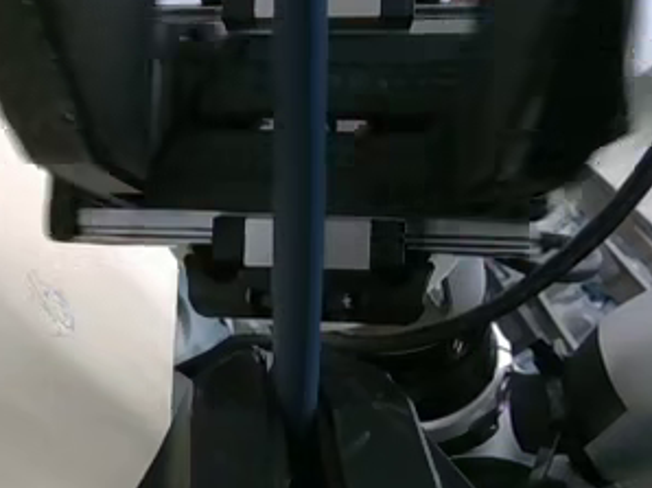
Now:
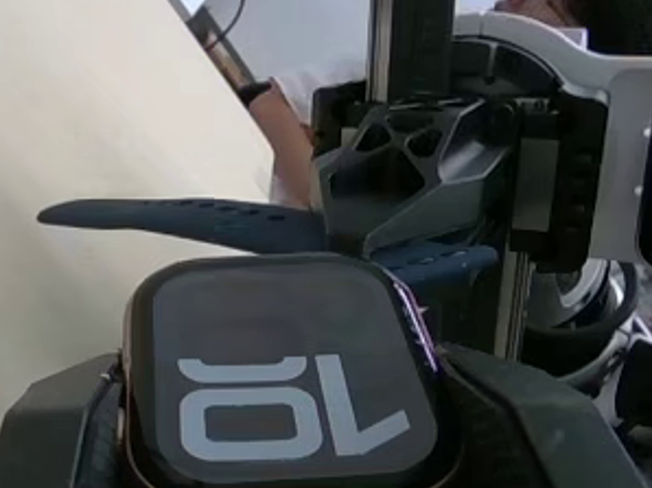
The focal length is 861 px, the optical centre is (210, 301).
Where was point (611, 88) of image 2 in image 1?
moved
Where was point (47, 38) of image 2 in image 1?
out of view
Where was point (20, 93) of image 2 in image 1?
out of view
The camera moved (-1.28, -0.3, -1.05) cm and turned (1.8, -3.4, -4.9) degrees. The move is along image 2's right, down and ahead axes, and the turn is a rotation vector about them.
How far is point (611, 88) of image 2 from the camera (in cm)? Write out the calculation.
In image 1: it moved, so can't triangulate
Depth ≈ 17.2 cm
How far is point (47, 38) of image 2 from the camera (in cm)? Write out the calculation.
In image 1: out of view, so can't triangulate
Depth ≈ 36.1 cm
